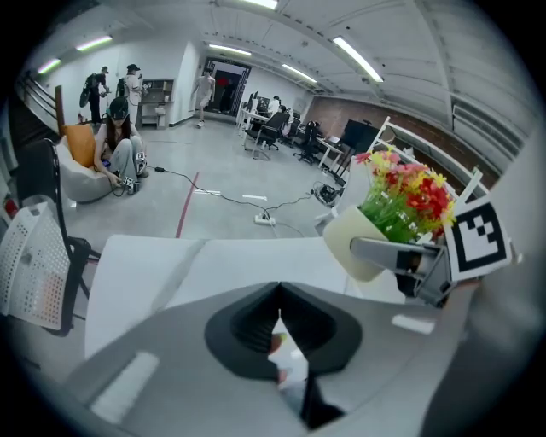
From where the picture was taken, the pot located at (344, 230) is about 0.18 m away.
distance from the spot at pixel (308, 211) to the pot located at (344, 230) is roughly 1.49 m
Of the spot at pixel (294, 237) and the spot at pixel (258, 166), the one nearer the lens is the spot at pixel (294, 237).
Of the spot at pixel (270, 138) and the spot at pixel (290, 125), the one with the larger depth is the spot at pixel (290, 125).
The camera's distance to the spot at pixel (266, 171) comes out to 2.06 m.
Between the spot at pixel (233, 124) and the spot at pixel (308, 211), the one that lies farther from the camera is the spot at pixel (233, 124).
The spot at pixel (266, 171) and the spot at pixel (270, 138) are 0.68 m apart.
